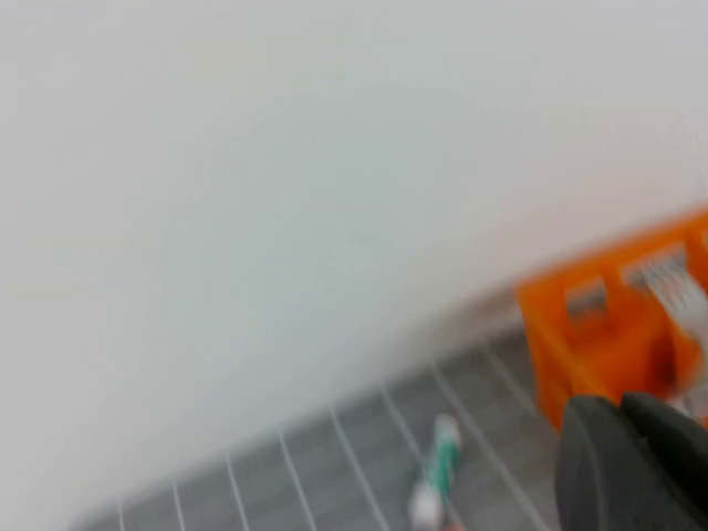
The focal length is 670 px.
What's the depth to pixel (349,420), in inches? about 22.6in
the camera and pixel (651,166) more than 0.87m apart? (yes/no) no
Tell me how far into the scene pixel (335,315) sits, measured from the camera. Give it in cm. about 54.8cm
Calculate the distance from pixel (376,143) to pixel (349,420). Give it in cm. about 24.6cm
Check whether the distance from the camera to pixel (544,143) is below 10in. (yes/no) no
